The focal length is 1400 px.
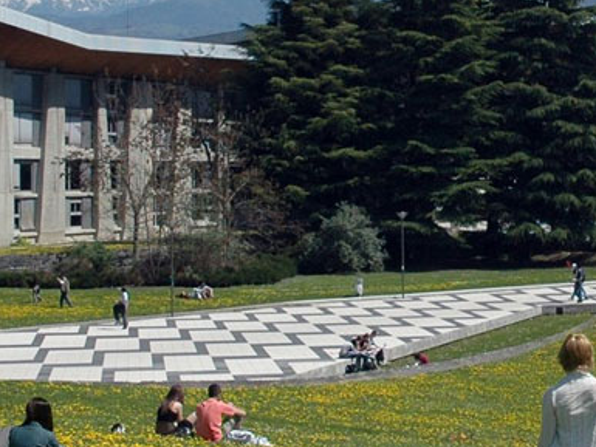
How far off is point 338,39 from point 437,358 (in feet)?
115

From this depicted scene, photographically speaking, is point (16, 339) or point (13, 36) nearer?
point (16, 339)

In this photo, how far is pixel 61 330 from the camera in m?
45.1

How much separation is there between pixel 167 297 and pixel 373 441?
3423 cm

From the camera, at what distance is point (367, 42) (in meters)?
71.0

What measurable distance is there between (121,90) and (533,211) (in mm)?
25238

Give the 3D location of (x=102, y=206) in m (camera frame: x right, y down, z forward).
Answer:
(-10.44, -0.89, 80.27)

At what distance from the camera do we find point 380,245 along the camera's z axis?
64800mm

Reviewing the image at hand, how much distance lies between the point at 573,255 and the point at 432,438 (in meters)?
42.8

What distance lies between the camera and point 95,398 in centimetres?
2765

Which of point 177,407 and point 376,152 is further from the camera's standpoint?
point 376,152

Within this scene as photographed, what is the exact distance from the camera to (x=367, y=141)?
68.5 metres

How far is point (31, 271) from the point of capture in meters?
61.7

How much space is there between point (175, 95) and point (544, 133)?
16758 mm

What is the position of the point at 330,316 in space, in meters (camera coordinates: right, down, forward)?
(1.14, 3.15, 47.95)

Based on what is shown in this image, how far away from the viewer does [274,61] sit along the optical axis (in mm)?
70064

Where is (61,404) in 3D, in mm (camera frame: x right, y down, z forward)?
(-4147, 3256, 26079)

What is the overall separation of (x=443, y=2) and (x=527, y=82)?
6.63m

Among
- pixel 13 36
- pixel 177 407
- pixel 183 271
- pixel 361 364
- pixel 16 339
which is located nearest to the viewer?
pixel 177 407

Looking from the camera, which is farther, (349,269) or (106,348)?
(349,269)

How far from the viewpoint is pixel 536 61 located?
2555 inches

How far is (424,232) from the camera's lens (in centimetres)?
6753

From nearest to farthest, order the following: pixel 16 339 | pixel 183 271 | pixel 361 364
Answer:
pixel 361 364
pixel 16 339
pixel 183 271
